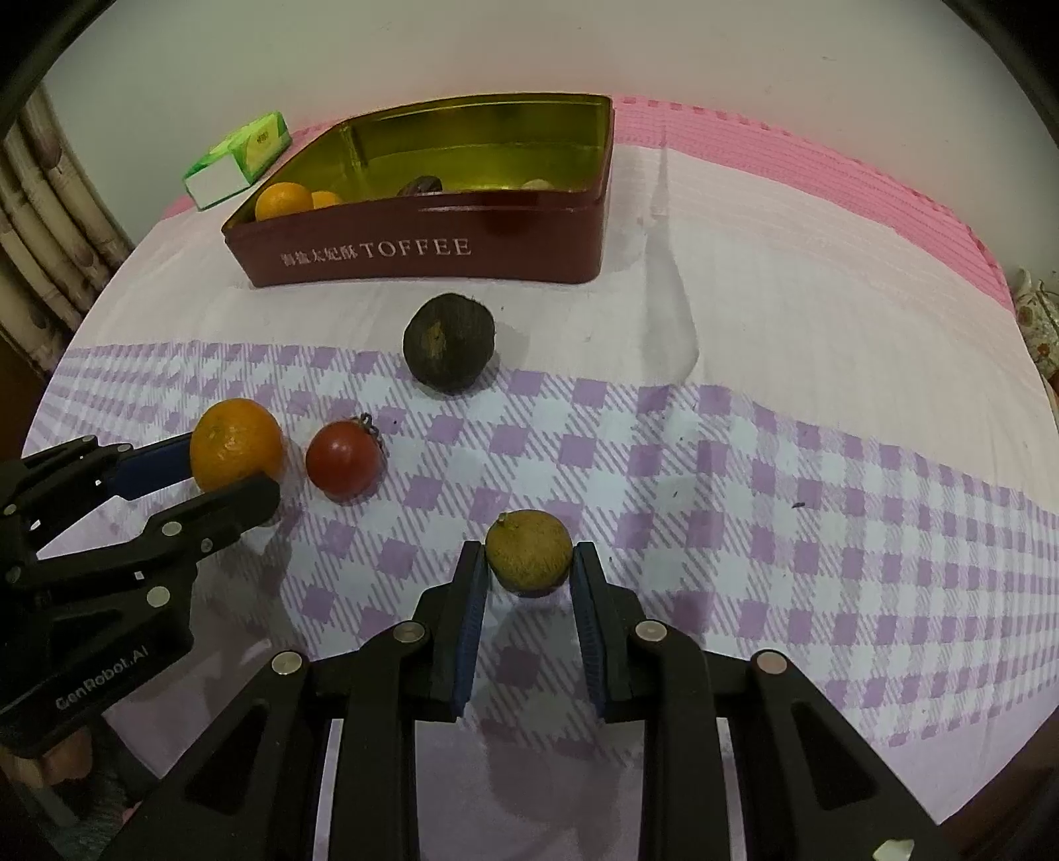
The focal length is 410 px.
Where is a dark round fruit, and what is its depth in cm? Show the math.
Pixel: (450, 336)
Endpoints: (421, 382), (475, 301)
Apparent span = sqrt((475 - 421)^2 + (382 - 301)^2) = 97 px
True span: about 3.8 cm
Distance = focal length * true span / apparent span = 410 * 3.8 / 97 = 16.1 cm
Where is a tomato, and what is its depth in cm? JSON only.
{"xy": [343, 458], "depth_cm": 13.4}
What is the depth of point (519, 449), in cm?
15.3
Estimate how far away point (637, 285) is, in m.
0.18
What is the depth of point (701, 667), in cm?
6.5
